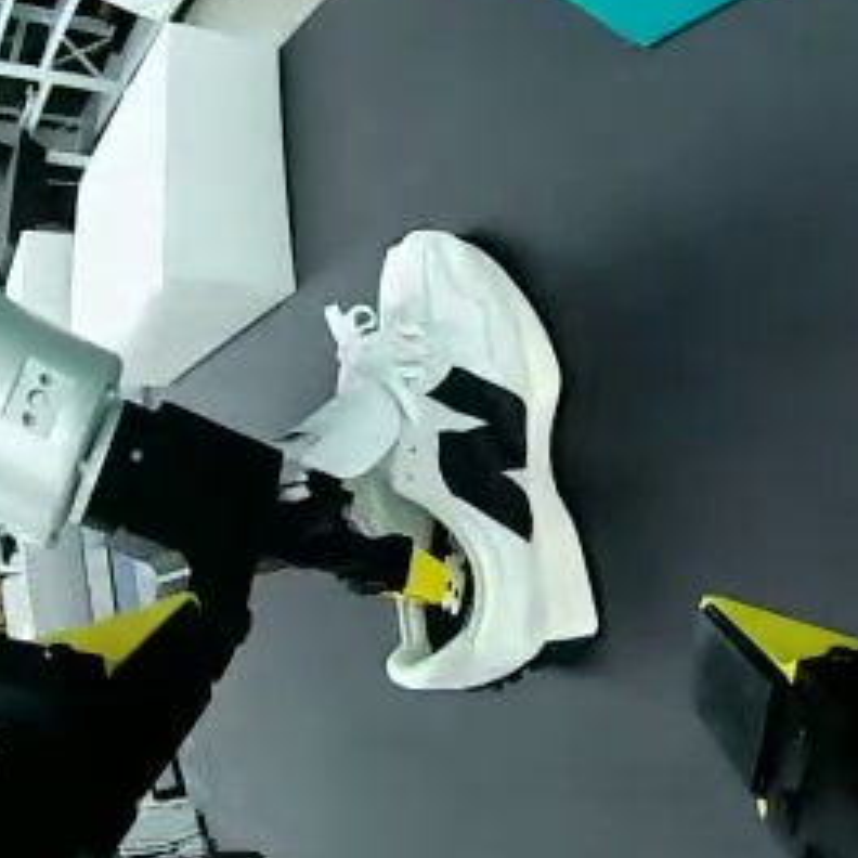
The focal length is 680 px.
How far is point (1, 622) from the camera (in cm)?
345.1
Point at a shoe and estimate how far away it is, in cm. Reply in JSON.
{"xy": [456, 349], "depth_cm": 40.8}
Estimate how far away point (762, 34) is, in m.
0.317
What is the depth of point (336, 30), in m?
0.628
